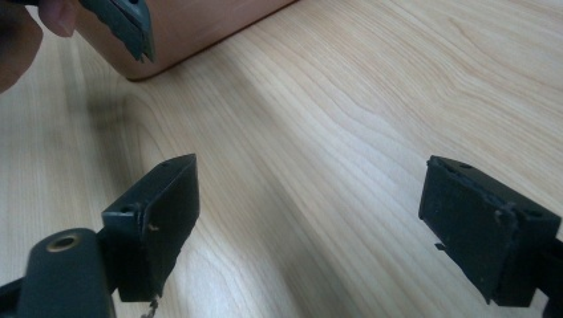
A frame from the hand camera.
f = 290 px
Compare the surface at (x=505, y=89) with the surface at (x=154, y=21): which one is closer to the camera?
surface at (x=505, y=89)
depth check: the surface at (x=332, y=25) beyond the surface at (x=395, y=179)?
yes
How long would a straight line from the surface at (x=355, y=45) to the surface at (x=489, y=101) be? (in metres) Leave out the unit.
0.09
Find the distance between the surface at (x=211, y=178) and the camera. (in metres) Leave out the unit.
0.17
What distance is there between the surface at (x=505, y=89) and the surface at (x=332, y=25)? (in metres) Leave out the unit.
0.12
